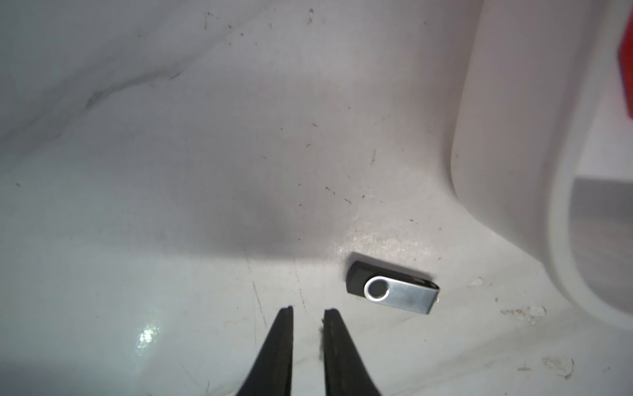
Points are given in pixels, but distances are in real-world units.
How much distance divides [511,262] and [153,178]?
215mm

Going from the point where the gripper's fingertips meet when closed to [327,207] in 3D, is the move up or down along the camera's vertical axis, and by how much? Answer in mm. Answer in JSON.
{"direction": "up", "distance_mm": 44}

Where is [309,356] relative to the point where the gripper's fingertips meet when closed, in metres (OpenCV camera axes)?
(-0.002, 0.051, 0.054)

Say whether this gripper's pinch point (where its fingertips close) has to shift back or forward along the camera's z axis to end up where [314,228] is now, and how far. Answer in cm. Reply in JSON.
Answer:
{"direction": "forward", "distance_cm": 3.2}

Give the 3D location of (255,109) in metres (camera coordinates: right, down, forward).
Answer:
(-0.029, -0.040, 0.111)

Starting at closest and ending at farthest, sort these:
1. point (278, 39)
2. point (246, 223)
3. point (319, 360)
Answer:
point (278, 39), point (246, 223), point (319, 360)

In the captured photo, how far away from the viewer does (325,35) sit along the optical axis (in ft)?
0.344

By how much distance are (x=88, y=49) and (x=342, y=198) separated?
5.46 inches

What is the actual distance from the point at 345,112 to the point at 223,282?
0.115m

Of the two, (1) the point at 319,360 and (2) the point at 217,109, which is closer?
(2) the point at 217,109

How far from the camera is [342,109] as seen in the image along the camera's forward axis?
0.113 meters

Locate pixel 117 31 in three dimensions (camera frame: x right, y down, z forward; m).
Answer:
(-0.090, -0.070, 0.101)

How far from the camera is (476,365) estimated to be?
0.515 feet

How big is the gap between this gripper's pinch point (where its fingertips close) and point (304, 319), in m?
0.053

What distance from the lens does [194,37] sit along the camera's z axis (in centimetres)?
10.3

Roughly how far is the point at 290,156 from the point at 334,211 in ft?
0.124

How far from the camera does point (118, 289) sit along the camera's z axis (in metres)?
0.132

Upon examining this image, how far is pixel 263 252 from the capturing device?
130mm

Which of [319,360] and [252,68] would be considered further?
[319,360]

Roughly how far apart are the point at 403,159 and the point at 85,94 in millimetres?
162

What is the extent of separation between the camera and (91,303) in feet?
0.440

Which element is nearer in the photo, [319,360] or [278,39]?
[278,39]

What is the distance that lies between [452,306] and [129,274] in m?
0.200

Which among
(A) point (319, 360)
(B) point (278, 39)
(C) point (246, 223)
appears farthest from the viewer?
(A) point (319, 360)

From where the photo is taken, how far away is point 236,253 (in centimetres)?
13.0

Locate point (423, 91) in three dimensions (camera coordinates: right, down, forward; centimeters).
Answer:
(5.6, -4.9, 11.2)

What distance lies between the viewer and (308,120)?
114 mm
